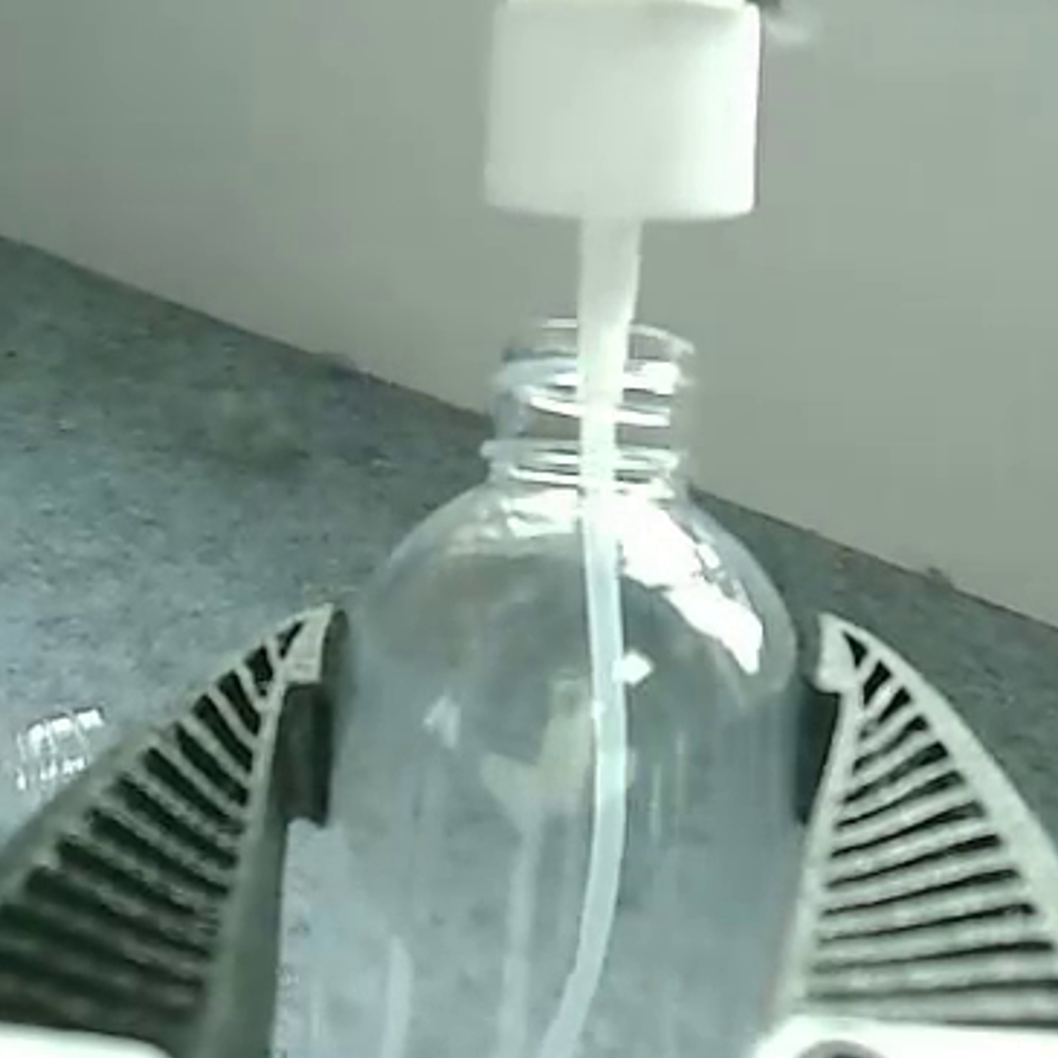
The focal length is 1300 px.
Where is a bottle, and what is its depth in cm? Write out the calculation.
Position in the image: (442, 957)
Endpoints: (346, 693), (792, 744)
Size in pixels = √((792 − 346)² + (744 − 693)²) = 449 px
Physical size ≈ 4.2 cm
Distance from the camera = focal length × physical size / size in pixels = 1300 × 4.2 / 449 = 12.2 cm
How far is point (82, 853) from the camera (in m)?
0.09
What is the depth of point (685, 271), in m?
0.47
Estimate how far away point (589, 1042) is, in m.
0.12
